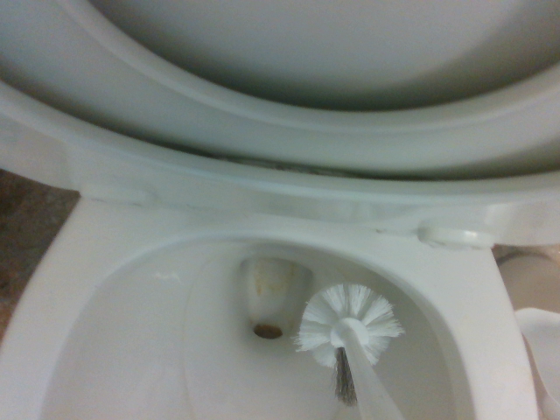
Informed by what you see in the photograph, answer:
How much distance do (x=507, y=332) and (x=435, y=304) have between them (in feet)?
0.151

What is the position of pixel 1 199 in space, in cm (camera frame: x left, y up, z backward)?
(29.3, 0.7, -56.1)

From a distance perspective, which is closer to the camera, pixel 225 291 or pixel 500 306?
pixel 500 306

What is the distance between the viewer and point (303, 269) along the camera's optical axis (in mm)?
551

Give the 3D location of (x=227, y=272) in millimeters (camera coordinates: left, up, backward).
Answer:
(52, -65, -519)

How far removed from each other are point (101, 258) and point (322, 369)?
274 millimetres

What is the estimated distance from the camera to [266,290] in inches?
22.98

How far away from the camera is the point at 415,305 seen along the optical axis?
1.198 feet

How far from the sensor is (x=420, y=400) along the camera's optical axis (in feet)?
1.278

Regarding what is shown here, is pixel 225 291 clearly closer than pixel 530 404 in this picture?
No

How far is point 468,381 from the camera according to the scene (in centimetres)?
33.4

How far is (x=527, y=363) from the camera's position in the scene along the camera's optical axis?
1.097 ft

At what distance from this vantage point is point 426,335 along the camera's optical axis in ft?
1.205

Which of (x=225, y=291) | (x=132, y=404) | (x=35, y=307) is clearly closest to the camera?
(x=35, y=307)

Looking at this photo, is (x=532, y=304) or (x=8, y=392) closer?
(x=8, y=392)

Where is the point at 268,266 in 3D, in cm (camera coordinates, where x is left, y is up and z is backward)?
(1.4, -6.4, -56.1)

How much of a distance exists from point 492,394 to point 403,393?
0.091 m

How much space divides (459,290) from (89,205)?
227 millimetres

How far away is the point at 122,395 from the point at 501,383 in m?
0.269

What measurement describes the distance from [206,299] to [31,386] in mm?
211

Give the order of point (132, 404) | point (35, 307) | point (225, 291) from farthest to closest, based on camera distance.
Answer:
point (225, 291), point (132, 404), point (35, 307)

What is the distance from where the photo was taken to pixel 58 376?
30.9 cm

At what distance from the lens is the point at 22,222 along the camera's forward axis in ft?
1.856
